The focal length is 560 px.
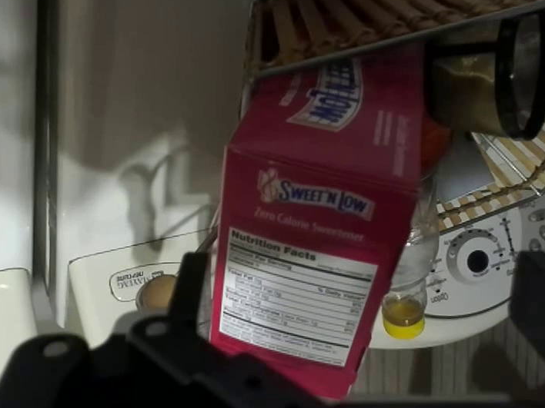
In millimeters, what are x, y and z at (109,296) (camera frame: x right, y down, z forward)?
(-138, 79, 476)

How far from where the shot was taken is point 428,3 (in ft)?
0.907

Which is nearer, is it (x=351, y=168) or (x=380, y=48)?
(x=351, y=168)

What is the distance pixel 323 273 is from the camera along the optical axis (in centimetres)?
20.8

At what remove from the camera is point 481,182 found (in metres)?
0.425

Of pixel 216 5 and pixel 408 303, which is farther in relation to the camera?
pixel 408 303

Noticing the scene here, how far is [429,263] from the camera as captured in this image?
1.440 feet

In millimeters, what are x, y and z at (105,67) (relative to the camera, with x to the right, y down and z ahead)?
(-92, -76, 309)

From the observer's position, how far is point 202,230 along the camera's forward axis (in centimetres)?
49.3

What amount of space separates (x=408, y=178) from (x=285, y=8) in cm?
14.1

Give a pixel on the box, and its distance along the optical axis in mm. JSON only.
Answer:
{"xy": [304, 260], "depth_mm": 207}

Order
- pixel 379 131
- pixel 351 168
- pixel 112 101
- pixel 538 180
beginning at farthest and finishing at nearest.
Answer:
pixel 538 180
pixel 112 101
pixel 379 131
pixel 351 168

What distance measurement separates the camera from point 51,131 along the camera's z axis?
1.118ft

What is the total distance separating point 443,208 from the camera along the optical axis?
1.587ft

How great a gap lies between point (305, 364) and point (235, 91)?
0.200 metres

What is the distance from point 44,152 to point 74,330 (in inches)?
8.19

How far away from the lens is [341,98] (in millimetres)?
224

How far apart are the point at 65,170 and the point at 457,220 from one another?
32.2 centimetres
